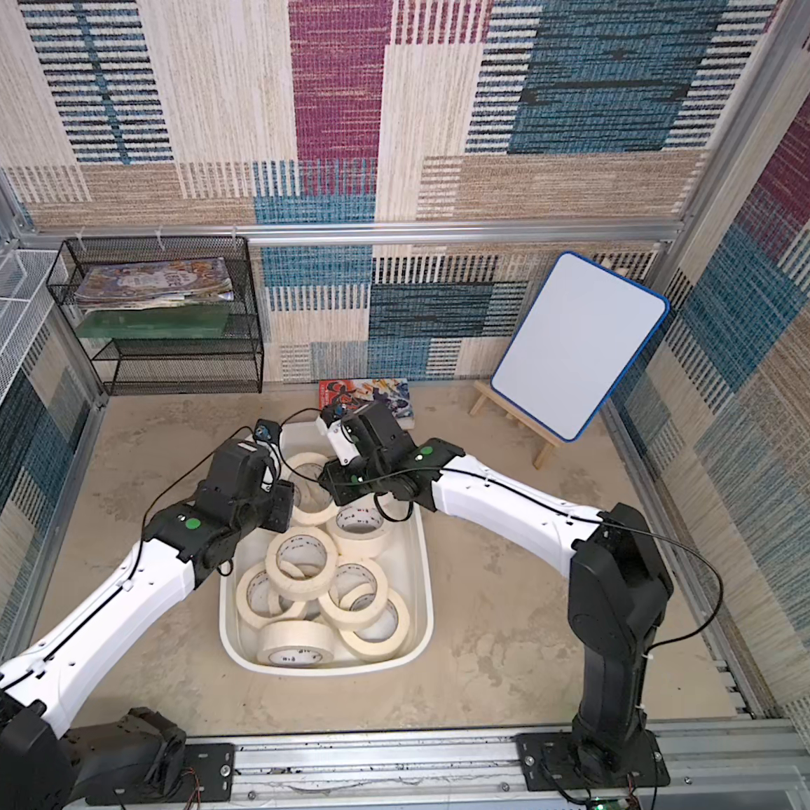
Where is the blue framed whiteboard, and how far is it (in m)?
(584, 322), 0.877 m
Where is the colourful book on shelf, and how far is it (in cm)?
(192, 279), 87.8 cm
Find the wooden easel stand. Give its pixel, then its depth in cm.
(502, 404), 108.8 cm
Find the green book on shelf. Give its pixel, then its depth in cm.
(193, 320), 104.1 cm
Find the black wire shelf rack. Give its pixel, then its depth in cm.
(181, 310), 82.9 cm
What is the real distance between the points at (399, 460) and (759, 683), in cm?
70.9
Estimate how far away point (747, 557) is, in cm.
86.0
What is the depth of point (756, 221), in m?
0.828
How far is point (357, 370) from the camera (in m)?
1.260
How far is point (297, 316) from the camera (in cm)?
114.2
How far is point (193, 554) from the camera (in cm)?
53.5
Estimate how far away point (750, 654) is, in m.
0.858
